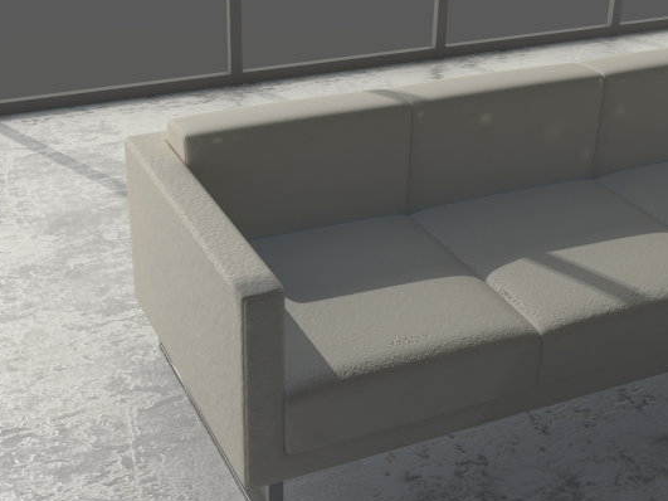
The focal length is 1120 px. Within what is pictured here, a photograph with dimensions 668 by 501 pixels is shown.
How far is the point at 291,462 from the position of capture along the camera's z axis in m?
2.19

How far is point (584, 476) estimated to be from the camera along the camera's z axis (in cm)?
248

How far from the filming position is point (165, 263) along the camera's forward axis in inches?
96.3

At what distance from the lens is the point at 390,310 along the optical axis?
235 cm

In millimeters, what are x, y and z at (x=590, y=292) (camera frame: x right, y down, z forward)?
(563, 92, 2438)

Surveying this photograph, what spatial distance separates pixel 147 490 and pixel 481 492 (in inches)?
28.3

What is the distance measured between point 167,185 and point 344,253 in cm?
44

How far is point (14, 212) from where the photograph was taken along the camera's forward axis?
3554 mm

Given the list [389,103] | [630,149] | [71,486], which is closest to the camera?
[71,486]

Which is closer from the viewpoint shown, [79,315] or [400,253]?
[400,253]

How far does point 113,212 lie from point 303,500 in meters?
1.49

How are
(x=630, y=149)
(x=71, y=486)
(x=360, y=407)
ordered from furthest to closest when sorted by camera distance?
1. (x=630, y=149)
2. (x=71, y=486)
3. (x=360, y=407)

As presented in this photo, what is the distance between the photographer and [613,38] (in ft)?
17.4

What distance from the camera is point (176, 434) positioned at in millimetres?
2580

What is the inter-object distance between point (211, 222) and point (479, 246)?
707 mm

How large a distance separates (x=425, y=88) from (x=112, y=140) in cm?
169

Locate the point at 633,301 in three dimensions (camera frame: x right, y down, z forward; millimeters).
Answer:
(652, 111, 2419)

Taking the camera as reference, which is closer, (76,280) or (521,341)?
(521,341)

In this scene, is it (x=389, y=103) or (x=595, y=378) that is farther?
(x=389, y=103)

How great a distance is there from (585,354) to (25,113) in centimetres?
266

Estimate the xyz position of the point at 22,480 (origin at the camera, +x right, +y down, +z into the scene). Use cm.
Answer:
(-67, 49, 243)

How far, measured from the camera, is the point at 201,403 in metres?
2.37

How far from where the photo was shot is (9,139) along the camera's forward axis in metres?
4.07
